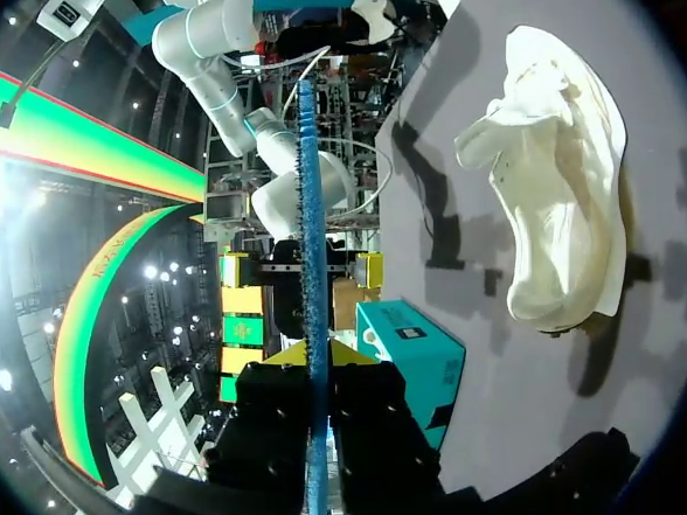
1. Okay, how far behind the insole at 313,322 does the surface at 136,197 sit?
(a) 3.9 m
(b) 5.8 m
a
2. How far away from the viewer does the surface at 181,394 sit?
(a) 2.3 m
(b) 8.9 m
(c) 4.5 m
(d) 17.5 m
c
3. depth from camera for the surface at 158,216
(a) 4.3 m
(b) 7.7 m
a
